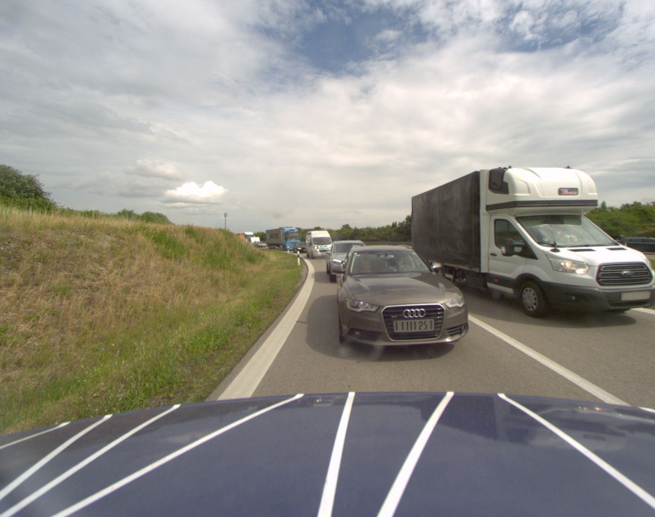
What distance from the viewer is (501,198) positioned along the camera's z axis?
5970 mm

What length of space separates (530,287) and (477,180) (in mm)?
2875

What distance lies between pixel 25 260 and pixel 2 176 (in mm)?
65508

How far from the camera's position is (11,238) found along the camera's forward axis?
8.08 meters

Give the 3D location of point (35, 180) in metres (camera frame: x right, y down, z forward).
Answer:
(-50.60, -13.78, 55.52)

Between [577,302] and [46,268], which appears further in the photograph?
[46,268]

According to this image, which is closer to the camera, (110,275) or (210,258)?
(110,275)

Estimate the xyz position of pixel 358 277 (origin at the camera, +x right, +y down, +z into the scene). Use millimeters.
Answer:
(696, 387, 6135)

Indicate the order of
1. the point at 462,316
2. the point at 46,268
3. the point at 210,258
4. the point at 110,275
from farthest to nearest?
the point at 210,258 → the point at 110,275 → the point at 46,268 → the point at 462,316

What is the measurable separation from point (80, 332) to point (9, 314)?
3.48 feet

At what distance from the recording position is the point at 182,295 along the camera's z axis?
9976mm

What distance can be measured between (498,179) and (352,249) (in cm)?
879

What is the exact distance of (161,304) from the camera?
9.14m

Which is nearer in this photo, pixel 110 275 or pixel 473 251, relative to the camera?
pixel 473 251

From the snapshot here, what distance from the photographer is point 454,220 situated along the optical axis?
295 inches

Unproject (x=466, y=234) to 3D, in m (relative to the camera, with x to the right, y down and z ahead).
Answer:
(3.57, -0.61, 7.08)

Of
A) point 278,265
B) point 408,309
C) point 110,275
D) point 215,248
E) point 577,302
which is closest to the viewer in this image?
point 408,309

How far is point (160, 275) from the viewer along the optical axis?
10.7 meters

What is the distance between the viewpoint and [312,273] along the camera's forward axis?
619 inches

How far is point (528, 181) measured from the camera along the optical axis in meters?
6.03

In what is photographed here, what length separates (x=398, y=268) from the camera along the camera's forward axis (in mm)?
5830

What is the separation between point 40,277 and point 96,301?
1.21 metres

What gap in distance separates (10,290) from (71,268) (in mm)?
1946
